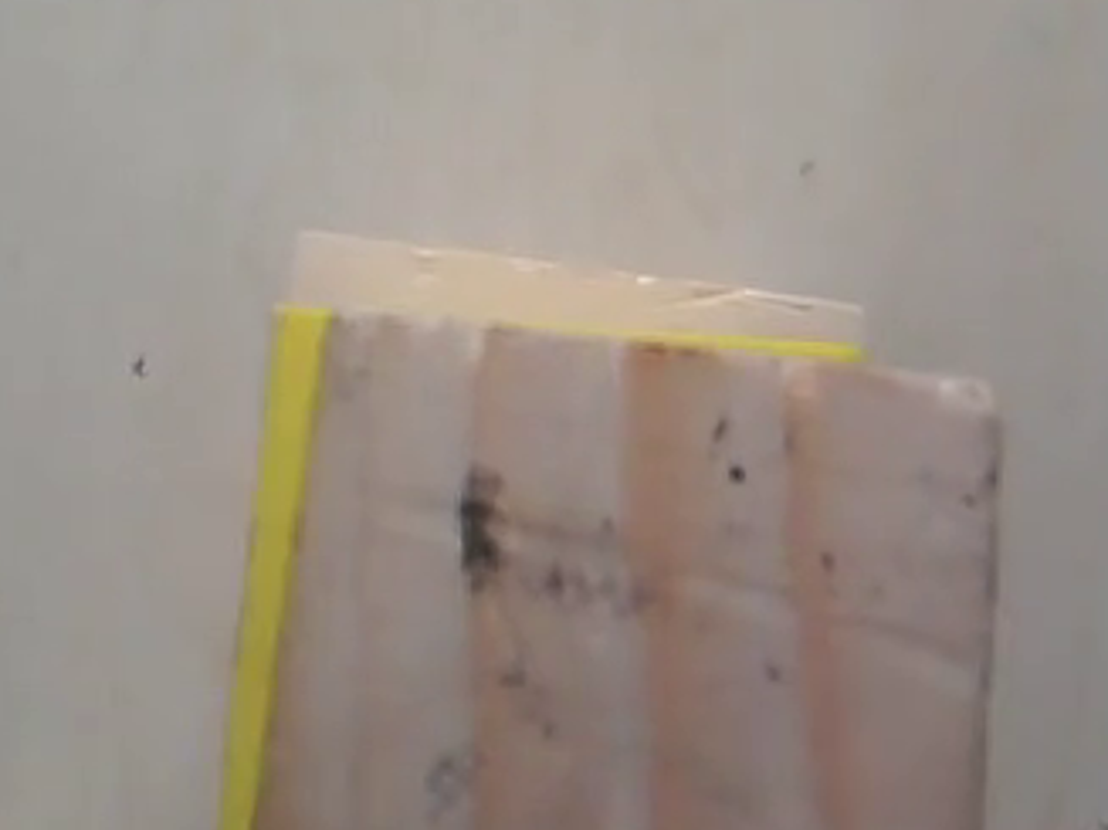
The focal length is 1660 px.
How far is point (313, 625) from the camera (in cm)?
11.5
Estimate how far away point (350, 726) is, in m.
0.113
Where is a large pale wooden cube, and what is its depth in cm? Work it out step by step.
Position in the image: (621, 807)
Endpoints: (275, 691), (984, 750)
Span in the image = √((984 − 275)² + (750 − 691)²) = 711 px
Real span ≈ 4.9 cm
Distance = focal length × real span / span in the image = 1660 × 4.9 / 711 = 11.4 cm
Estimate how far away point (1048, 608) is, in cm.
30.4
